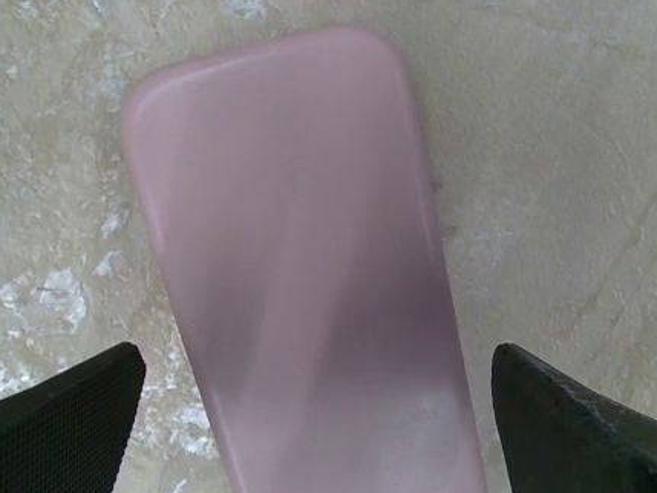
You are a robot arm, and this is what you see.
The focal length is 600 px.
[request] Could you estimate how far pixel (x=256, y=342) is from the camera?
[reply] 14.8 cm
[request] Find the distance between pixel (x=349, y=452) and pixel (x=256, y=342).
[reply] 4.0 cm
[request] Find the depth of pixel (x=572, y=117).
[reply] 17.1 cm
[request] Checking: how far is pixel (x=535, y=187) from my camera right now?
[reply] 17.5 cm
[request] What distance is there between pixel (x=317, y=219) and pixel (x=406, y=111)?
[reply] 3.3 cm
